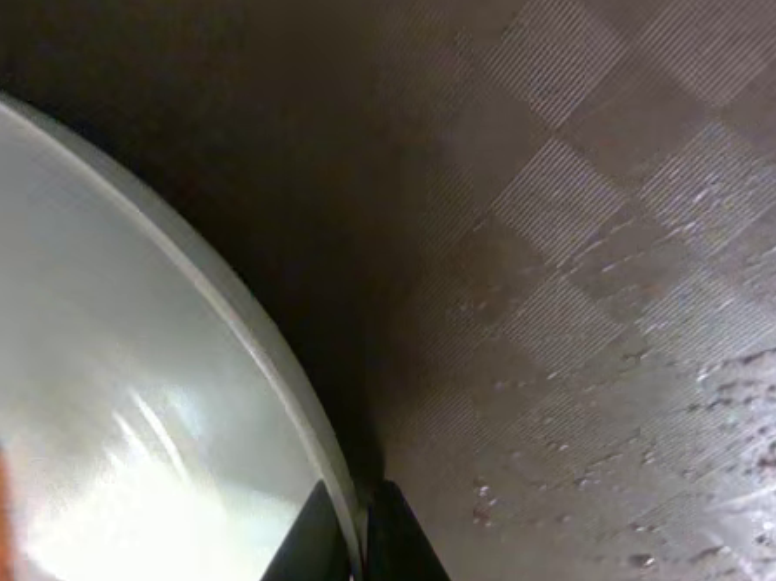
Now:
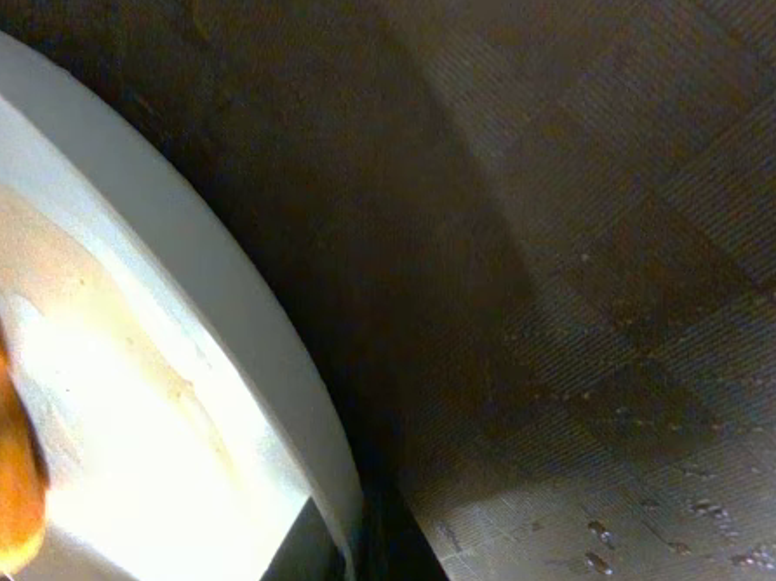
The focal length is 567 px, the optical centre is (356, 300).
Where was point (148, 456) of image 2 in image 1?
[50, 516]
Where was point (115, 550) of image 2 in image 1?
out of view
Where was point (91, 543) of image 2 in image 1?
out of view
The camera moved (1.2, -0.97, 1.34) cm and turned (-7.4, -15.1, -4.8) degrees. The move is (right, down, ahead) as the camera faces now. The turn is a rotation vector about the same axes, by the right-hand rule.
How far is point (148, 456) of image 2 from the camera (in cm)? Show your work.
Match in image 1: (50, 516)
Lens distortion: small
Without the rotation = (50, 516) rotated by (7.4, 15.1, 4.8) degrees = (218, 402)
Parallax in x = 218 − 148 = 70 px
Pixels from centre = 218 − 356 = -138 px
Depth = (focal length × move right − pixels from centre × move ahead) / parallax = (567 × 1.2 − (-138) × 1.34) / 70 = (680.4 − (-184.92)) / 70 = 865.32 / 70 = 12.4 cm
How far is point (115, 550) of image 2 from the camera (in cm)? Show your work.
Match in image 1: out of view, so can't triangulate
Depth by eye ≈ 16.9 cm
